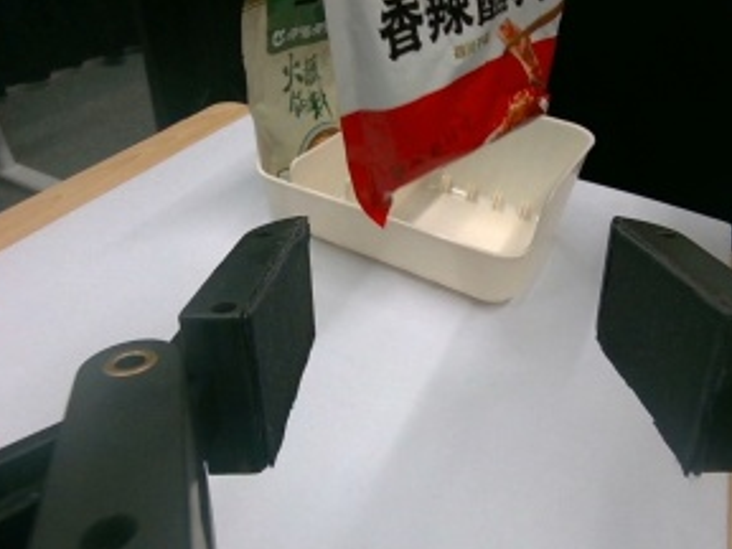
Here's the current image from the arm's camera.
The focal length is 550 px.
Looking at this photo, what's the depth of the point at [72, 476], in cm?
About 5.8 cm.
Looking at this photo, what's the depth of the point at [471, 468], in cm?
About 29.1 cm.
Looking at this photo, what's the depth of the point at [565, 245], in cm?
About 44.9 cm.
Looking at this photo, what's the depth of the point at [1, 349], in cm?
About 35.4 cm.
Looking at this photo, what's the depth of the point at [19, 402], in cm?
About 32.3 cm.
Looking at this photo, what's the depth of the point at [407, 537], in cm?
About 26.3 cm.
